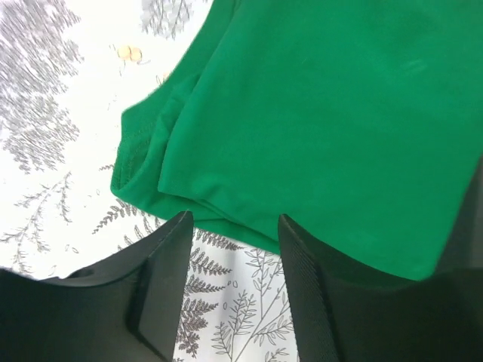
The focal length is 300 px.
Current distance from fingertips to the green cloth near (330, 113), in centimeters? Answer in JSON.
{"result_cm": 9.4}
